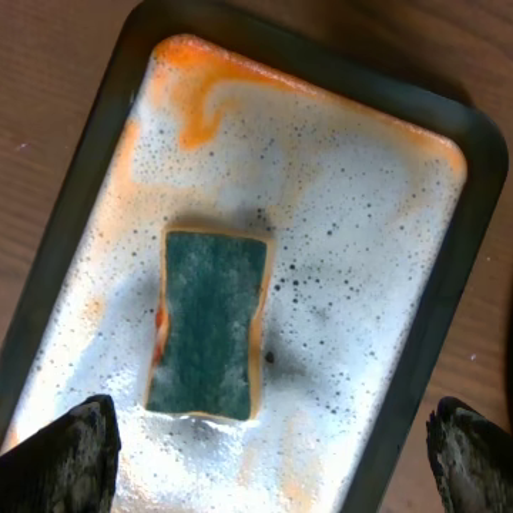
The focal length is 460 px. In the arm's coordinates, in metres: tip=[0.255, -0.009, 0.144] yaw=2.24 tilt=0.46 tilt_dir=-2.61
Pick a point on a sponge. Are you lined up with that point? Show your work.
Sponge: at (210, 321)
Spot straight below the gripper: (254, 328)
Gap right in the image ≈ -0.020 m
Gap up in the image ≈ 0.005 m
Image right, in the arm's axes = (cos(yaw), sin(yaw)) = (cos(2.24), sin(2.24)) = (-0.620, 0.784)
Image up, in the arm's axes = (-sin(yaw), cos(yaw)) = (-0.784, -0.620)
Move = gap right * image right + gap up * image up = -0.020 * (-0.620, 0.784) + 0.005 * (-0.784, -0.620) = (0.008, -0.019) m
Target = tip + move = (0.255, -0.009) + (0.008, -0.019) = (0.263, -0.028) m
Length of the move = sqrt(0.008^2 + (-0.019)^2) = 0.021 m
Lined up (within 0.02 m)? 0.021 >= 0.02, so no
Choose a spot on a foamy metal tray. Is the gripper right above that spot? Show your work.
Foamy metal tray: at (369, 227)
Spot straight below the gripper: (254, 328)
Gap right in the image ≈ 0.062 m
Gap up in the image ≈ 0.051 m
Image right, in the arm's axes = (cos(yaw), sin(yaw)) = (cos(2.24), sin(2.24)) = (-0.620, 0.784)
Image up, in the arm's axes = (-sin(yaw), cos(yaw)) = (-0.784, -0.620)
Move = gap right * image right + gap up * image up = 0.062 * (-0.620, 0.784) + 0.051 * (-0.784, -0.620) = (-0.078, 0.017) m
Target = tip + move = (0.255, -0.009) + (-0.078, 0.017) = (0.177, 0.008) m
Length of the move = sqrt((-0.078)^2 + 0.017^2) = 0.080 m
Lined up (within 0.02 m)? 0.080 >= 0.02, so no
